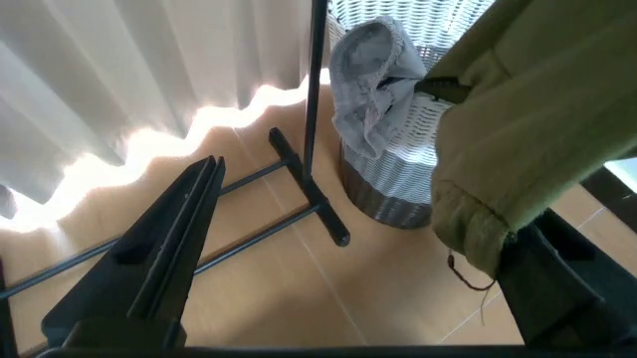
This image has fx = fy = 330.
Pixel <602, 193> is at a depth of 95.6 cm.
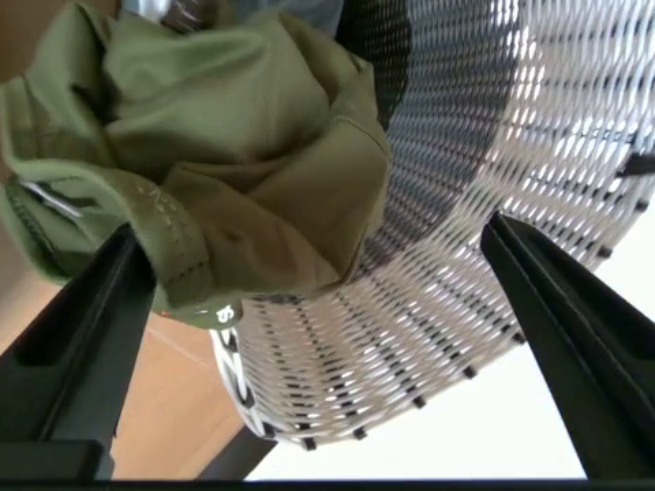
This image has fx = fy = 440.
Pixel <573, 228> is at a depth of 33.0 cm.
